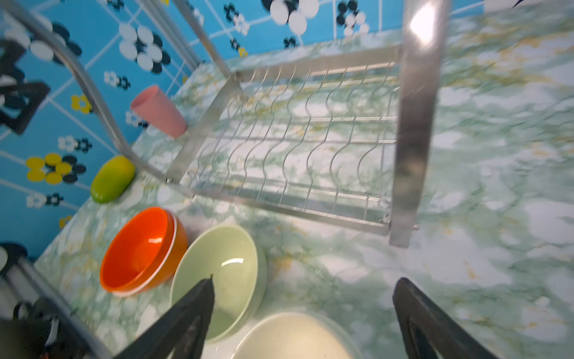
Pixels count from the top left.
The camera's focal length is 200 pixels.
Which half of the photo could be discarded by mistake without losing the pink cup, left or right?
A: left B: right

B

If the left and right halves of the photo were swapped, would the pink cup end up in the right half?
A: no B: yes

B

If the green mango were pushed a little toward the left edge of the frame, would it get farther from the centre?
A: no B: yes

B

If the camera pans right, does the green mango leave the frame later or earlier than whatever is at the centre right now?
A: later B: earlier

B

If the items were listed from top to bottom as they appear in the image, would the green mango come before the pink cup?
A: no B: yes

A

